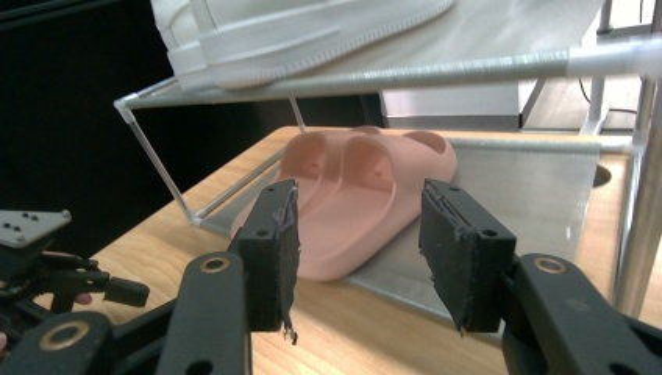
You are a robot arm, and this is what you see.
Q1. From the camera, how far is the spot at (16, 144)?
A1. 38.3 in from the camera.

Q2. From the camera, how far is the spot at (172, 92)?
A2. 13.1 in from the camera.

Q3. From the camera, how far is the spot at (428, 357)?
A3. 9.3 in from the camera.

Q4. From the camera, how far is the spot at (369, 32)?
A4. 7.5 in from the camera.

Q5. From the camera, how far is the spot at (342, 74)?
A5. 7.5 in from the camera.

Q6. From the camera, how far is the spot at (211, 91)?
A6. 10.7 in from the camera.

